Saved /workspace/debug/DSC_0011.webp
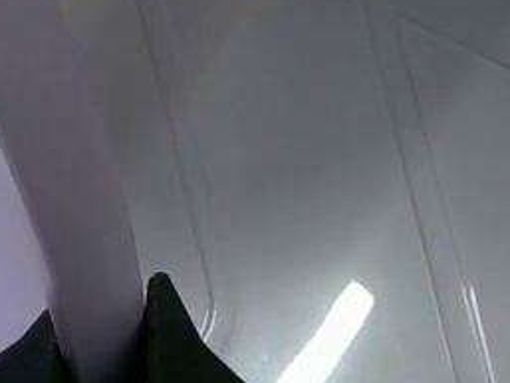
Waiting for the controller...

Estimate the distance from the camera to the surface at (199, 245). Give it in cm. The estimated depth of the surface at (199, 245) from the camera is 28 centimeters.
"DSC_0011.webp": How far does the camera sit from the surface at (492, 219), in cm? Seen from the camera, the surface at (492, 219) lies at a depth of 25 centimeters.
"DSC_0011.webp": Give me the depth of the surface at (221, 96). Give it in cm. The distance between the camera and the surface at (221, 96) comes out to 27 centimeters.
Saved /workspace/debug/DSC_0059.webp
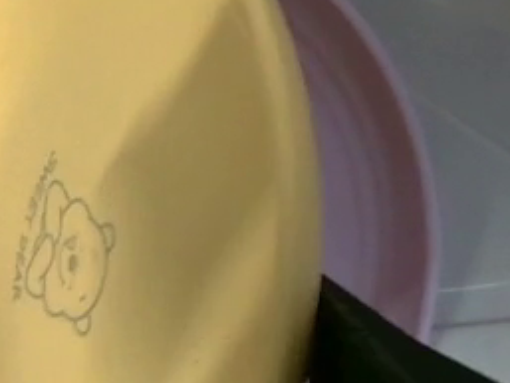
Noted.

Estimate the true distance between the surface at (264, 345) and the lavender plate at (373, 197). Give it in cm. The direct distance between the surface at (264, 345) and the lavender plate at (373, 197) works out to 10 centimeters.
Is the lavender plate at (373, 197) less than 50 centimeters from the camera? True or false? True.
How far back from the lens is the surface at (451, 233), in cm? The depth at the surface at (451, 233) is 22 centimeters.
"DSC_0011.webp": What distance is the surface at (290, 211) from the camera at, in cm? The distance from the camera to the surface at (290, 211) is 27 centimeters.
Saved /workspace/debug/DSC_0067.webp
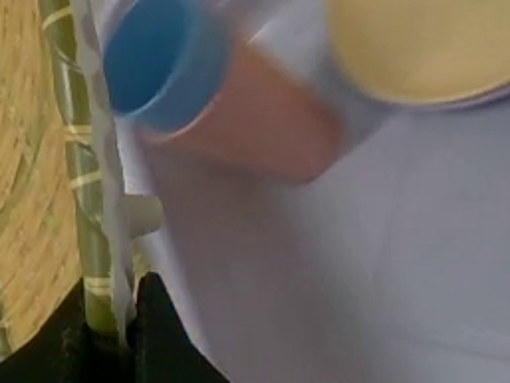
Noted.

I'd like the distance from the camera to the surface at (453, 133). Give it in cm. The depth of the surface at (453, 133) is 48 centimeters.
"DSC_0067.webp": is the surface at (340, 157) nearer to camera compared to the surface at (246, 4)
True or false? True.
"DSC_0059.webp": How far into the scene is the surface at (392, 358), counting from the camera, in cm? The surface at (392, 358) sits 10 centimeters from the camera.
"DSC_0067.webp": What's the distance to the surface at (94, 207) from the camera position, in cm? The range from the camera to the surface at (94, 207) is 11 centimeters.
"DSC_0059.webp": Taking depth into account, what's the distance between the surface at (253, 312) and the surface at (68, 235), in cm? The straight-line distance between the surface at (253, 312) and the surface at (68, 235) is 6 centimeters.
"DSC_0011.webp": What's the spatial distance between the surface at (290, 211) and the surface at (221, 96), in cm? The actual distance between the surface at (290, 211) and the surface at (221, 96) is close to 5 centimeters.
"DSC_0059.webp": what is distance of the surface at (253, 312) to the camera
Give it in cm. The surface at (253, 312) lies at roughly 13 centimeters from the camera.
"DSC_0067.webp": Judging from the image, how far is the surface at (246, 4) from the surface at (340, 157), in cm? The distance separating the surface at (246, 4) and the surface at (340, 157) is roughly 16 centimeters.
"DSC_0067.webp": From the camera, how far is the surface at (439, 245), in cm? The distance between the lens and the surface at (439, 245) is 47 centimeters.
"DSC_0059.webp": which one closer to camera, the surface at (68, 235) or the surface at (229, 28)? Of the surface at (68, 235) and the surface at (229, 28), the one in front from the camera's view is the surface at (229, 28).
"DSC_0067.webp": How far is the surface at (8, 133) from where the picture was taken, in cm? Relative to the camera, the surface at (8, 133) sits at a depth of 20 centimeters.
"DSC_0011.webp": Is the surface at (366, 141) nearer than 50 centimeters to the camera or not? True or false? True.
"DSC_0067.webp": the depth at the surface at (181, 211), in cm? The distance between the lens and the surface at (181, 211) is 49 centimeters.
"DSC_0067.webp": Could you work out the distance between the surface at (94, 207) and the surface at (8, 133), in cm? The actual distance between the surface at (94, 207) and the surface at (8, 133) is close to 10 centimeters.
